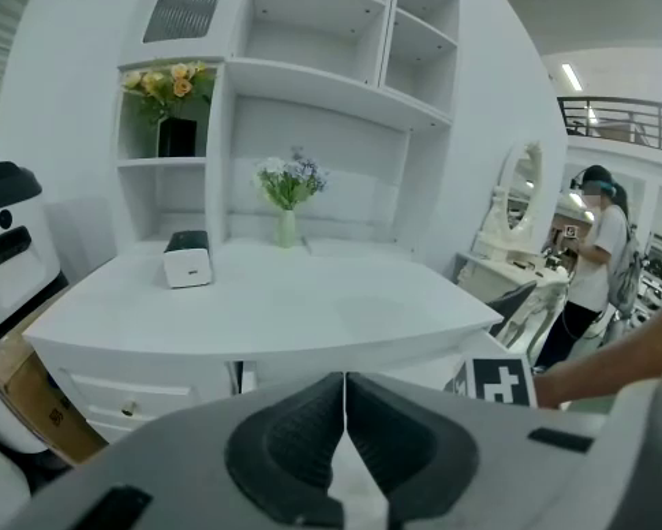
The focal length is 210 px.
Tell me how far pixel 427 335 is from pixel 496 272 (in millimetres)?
889

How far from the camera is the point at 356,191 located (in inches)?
32.12

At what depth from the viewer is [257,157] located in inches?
26.24

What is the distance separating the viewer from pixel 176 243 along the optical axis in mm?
360

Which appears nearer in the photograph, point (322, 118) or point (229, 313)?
point (229, 313)

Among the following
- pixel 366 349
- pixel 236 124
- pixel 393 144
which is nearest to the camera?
pixel 366 349

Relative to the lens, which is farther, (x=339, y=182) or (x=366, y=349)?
(x=339, y=182)

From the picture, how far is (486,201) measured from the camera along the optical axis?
103.0 centimetres

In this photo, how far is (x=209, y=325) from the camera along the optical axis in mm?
279

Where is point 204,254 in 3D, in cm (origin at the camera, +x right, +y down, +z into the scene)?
(-24.2, -2.0, 36.0)

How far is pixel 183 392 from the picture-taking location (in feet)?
0.799

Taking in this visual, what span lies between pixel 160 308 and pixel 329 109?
0.794 metres

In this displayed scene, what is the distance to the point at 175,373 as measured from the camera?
23.1 cm

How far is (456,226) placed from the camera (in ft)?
3.386

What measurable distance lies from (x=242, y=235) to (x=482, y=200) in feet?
4.218

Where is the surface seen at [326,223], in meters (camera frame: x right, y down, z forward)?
(-0.017, -0.168, 0.817)

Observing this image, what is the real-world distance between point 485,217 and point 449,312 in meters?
1.046

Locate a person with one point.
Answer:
(602, 260)
